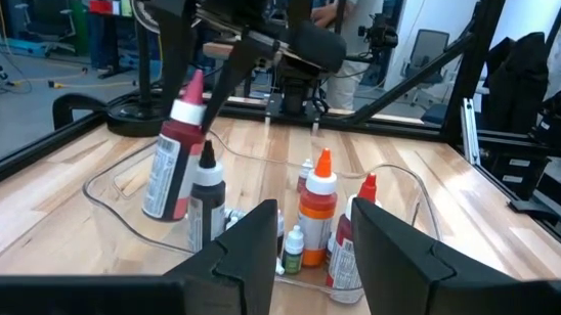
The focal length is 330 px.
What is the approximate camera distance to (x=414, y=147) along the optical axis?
0.724m

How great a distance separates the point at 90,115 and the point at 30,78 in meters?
3.953

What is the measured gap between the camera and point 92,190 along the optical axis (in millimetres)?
428

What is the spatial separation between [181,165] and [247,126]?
0.480m

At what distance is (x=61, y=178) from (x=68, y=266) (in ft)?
0.603

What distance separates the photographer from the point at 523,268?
1.225ft

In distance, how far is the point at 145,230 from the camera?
14.42 inches

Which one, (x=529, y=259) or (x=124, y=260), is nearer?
(x=124, y=260)

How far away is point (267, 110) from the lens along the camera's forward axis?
75.8 cm

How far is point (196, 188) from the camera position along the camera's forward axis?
0.263 metres

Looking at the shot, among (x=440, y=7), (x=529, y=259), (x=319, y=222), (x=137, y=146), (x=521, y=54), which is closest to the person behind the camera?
(x=319, y=222)

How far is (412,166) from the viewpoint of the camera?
62.6 cm

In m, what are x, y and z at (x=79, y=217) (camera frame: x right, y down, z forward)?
(-0.226, 0.067, 0.374)

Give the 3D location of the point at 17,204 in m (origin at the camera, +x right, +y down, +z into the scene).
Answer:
(-0.302, 0.054, 0.383)

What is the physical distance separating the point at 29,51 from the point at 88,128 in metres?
4.794

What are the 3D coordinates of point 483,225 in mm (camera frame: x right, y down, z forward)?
(282, 95, 451)

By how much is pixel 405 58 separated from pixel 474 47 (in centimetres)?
408.7

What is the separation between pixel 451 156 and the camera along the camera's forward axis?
697 millimetres

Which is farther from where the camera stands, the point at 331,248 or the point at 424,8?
the point at 424,8

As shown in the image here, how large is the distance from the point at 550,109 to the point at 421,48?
401.6 cm

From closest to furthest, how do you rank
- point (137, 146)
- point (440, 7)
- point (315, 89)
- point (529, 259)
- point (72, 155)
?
point (529, 259) < point (72, 155) < point (137, 146) < point (315, 89) < point (440, 7)

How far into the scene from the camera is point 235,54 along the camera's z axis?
0.240 meters

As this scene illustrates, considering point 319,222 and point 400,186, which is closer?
point 319,222
